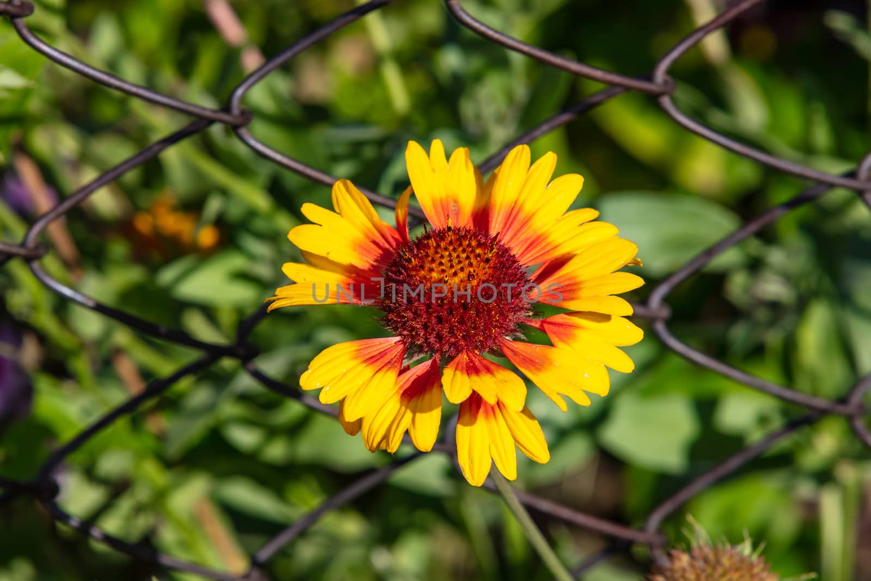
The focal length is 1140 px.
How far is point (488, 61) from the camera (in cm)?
30.2
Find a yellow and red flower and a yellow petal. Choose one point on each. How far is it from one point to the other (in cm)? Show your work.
Yellow and red flower: at (465, 304), depth ≈ 20.4 cm
Yellow petal: at (557, 370), depth ≈ 19.2 cm
Gap across the image ≈ 1.9 cm
Depth gap = 20.4 − 19.2 = 1.2 cm
Straight-line distance = √(gap across the image² + depth gap²) = √(1.9² + 1.2²) = 2.2 cm
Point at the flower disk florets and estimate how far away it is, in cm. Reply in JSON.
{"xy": [455, 292], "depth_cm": 20.3}
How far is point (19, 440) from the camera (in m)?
0.299
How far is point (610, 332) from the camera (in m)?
0.198
